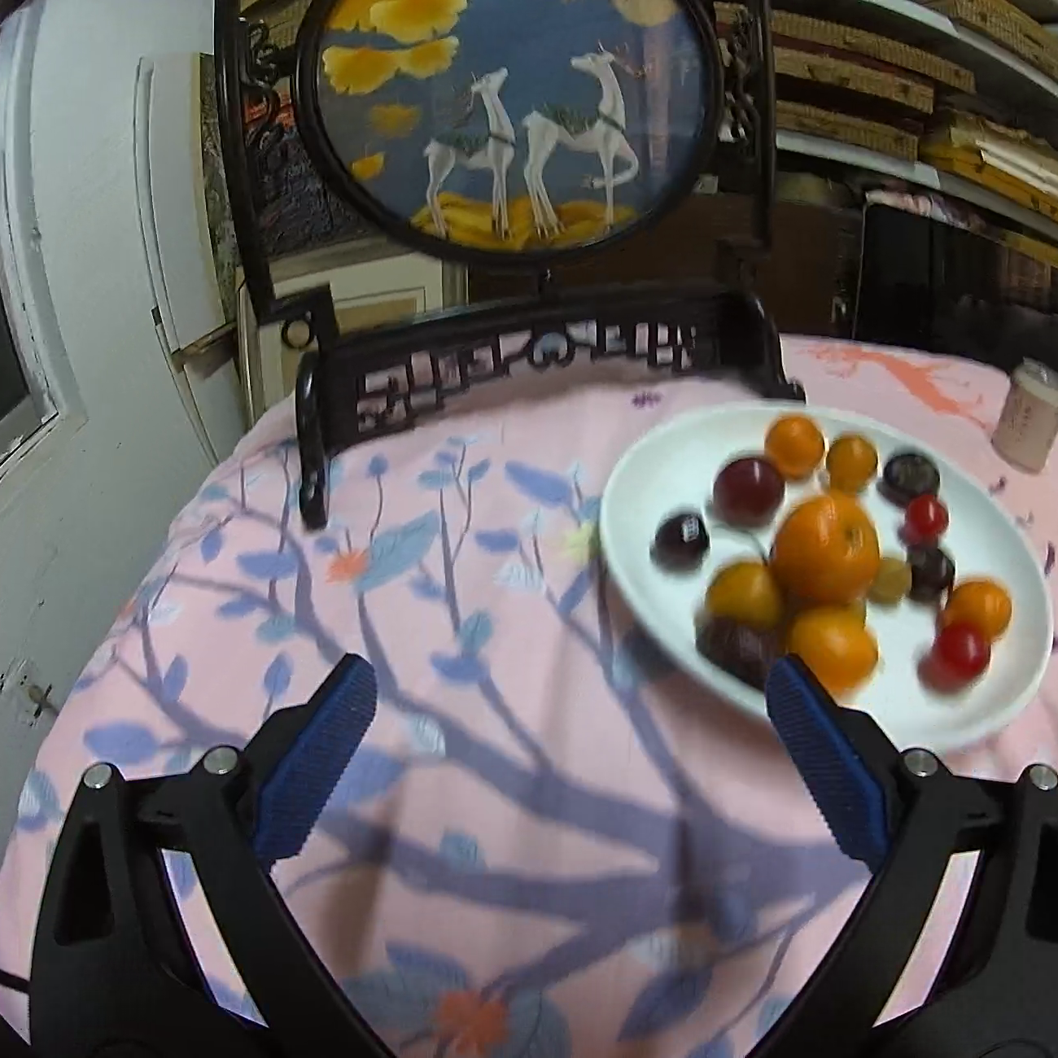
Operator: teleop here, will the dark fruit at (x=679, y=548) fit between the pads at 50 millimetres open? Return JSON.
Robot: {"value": true}
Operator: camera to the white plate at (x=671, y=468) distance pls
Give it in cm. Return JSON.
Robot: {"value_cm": 29}
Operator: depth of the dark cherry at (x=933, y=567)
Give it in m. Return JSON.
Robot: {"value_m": 0.20}
